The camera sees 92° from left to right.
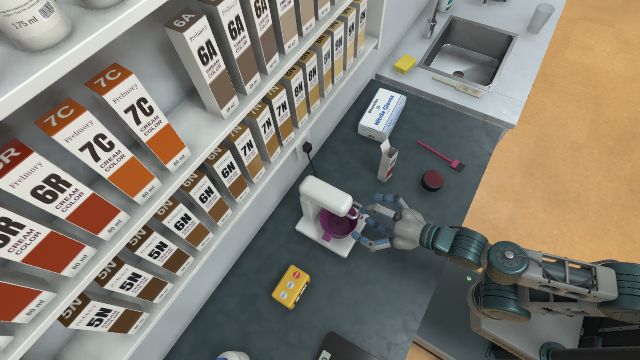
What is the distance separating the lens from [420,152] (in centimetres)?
119.9

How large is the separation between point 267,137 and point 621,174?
2.605m

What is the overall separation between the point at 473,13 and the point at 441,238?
4.737ft

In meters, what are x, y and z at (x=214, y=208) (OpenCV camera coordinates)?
(-0.206, 0.056, 0.603)

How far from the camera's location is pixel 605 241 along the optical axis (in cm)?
188.5

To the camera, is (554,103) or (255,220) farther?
(554,103)

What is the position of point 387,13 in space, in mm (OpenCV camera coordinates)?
(267, -659, 1222)

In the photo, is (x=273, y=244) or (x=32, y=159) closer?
(x=32, y=159)

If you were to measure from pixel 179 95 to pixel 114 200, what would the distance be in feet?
0.659

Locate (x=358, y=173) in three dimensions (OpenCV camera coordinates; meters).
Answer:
(0.146, -0.025, 1.166)

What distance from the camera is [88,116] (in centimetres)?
32.1

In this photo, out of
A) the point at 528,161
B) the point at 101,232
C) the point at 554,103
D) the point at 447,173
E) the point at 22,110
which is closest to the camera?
the point at 22,110

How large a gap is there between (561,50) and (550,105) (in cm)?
71.0

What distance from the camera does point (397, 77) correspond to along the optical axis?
140.6 centimetres

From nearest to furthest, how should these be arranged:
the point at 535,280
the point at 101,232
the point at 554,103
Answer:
1. the point at 101,232
2. the point at 535,280
3. the point at 554,103

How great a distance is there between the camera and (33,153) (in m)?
0.293

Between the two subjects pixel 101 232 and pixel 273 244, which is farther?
pixel 273 244

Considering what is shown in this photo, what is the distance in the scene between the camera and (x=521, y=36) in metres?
1.502

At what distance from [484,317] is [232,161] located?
823 mm

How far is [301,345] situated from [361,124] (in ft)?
2.591

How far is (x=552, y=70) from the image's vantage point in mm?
2613

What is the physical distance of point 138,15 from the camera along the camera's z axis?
12.03 inches

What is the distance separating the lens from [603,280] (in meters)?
0.581
